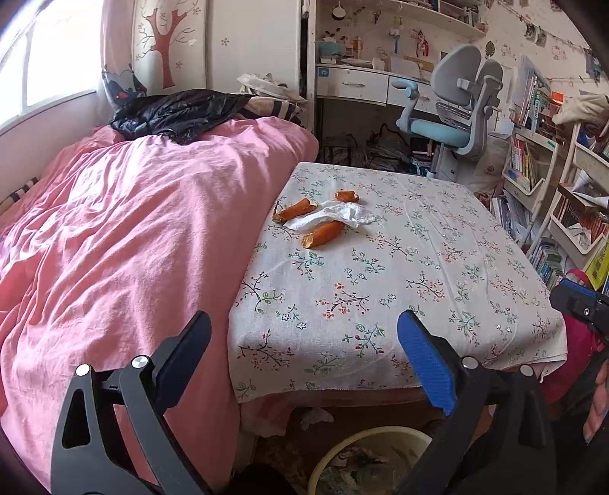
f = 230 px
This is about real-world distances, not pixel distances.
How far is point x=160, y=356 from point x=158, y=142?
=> The distance is about 72.3cm.
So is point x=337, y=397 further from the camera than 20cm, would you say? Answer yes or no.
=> Yes
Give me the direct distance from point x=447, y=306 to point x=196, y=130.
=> 76.0cm or so.
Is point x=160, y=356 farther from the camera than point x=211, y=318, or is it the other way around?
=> Point x=211, y=318 is the more distant one.
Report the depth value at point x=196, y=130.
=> Point x=196, y=130 sits about 60.9cm away.
